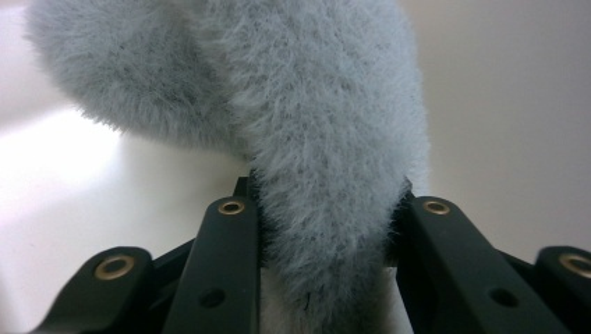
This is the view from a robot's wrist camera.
Which of these two is further from the camera: the surface at 105,153, the grey mitten at 328,173? -> The surface at 105,153.
Camera-to-surface at 478,32 range (centimetres)? -> 25.0cm.
How far away does the surface at 55,262 sit from the point where this was shot (centimetres)? -> 14.1cm.
Is the separation between the surface at 303,192 and the camera under 10cm? Answer yes or no. -> Yes.
Depth-wise, the surface at 50,249 or the surface at 488,251: which comes first? -> The surface at 488,251.
